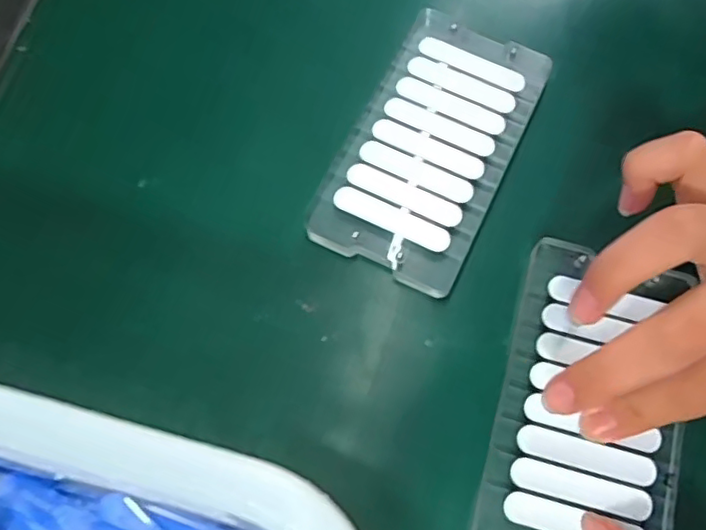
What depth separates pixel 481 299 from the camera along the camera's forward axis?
24.7 centimetres

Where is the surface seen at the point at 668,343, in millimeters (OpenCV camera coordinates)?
(94, 23, 167)

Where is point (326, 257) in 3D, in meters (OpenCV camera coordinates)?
(-0.010, -0.004, 0.256)

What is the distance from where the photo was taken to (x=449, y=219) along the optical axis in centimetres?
24.3

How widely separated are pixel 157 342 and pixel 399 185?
11.7 cm

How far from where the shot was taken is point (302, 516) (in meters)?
0.151

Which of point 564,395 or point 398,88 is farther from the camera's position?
point 398,88

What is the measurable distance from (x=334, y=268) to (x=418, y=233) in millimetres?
40

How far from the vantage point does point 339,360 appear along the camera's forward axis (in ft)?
0.795

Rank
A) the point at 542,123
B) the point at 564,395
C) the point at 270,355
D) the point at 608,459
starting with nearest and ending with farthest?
the point at 564,395 < the point at 608,459 < the point at 270,355 < the point at 542,123

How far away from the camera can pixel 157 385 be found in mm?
239

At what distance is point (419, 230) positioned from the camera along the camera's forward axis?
24.3 cm

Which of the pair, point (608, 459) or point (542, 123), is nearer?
point (608, 459)

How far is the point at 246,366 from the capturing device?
23.9cm

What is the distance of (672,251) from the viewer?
167mm

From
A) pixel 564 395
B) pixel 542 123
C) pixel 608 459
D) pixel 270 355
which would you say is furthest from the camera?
pixel 542 123

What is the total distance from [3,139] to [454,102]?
20.2cm

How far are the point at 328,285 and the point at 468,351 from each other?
0.213 ft

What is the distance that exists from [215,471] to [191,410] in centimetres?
8.3

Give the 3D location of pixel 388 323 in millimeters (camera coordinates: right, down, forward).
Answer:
(16, 24, 246)

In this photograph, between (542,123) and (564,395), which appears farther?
(542,123)

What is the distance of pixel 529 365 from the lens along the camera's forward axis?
0.740 ft
